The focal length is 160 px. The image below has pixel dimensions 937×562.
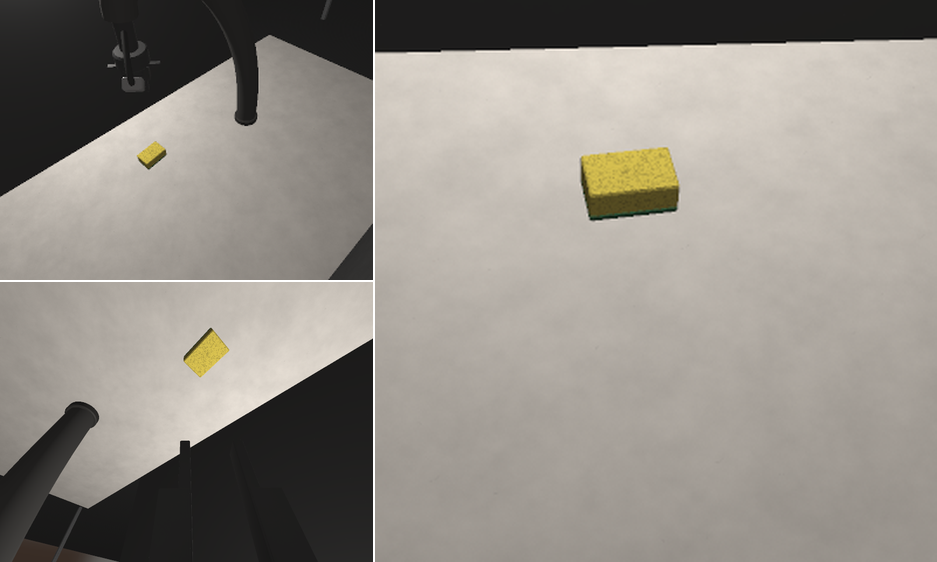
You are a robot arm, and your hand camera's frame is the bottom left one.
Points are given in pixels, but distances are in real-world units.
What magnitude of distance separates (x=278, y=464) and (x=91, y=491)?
83.6cm

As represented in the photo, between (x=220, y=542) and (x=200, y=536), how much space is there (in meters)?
0.10

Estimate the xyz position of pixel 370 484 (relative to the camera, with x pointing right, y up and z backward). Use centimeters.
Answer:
(49.1, -16.7, -43.6)

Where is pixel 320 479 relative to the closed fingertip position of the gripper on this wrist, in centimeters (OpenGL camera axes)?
(40.1, -16.2, -38.3)

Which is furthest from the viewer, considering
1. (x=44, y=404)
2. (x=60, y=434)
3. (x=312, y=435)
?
(x=312, y=435)

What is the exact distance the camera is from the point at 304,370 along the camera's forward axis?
0.43 m

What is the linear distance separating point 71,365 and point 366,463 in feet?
2.79

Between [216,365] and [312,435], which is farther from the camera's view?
[312,435]

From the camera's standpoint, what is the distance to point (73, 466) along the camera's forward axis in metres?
0.66

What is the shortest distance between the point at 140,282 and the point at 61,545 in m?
2.75

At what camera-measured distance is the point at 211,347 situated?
36.2cm

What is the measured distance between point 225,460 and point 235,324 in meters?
0.61

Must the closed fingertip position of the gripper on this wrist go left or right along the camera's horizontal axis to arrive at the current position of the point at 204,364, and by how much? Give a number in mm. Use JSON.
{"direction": "right", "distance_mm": 24}

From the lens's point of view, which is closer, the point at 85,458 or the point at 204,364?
the point at 204,364

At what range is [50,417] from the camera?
515mm

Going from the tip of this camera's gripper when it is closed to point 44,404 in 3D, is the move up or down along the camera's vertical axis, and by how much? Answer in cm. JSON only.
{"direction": "up", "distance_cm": 7.3}

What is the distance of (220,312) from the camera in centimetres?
35.2

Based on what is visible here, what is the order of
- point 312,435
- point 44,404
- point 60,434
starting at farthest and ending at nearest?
point 312,435
point 44,404
point 60,434

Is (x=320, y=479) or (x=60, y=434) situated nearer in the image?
(x=60, y=434)

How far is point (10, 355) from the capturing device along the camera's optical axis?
402 millimetres

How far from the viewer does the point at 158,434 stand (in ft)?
1.85

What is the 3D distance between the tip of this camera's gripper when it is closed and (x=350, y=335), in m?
0.49

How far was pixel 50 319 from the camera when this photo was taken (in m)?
0.36

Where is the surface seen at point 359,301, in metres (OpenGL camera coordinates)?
(0.363, 0.253, -0.344)

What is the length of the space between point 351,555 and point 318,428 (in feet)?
1.26

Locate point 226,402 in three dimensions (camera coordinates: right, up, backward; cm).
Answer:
(11.9, 5.8, -48.8)

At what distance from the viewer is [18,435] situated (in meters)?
0.56
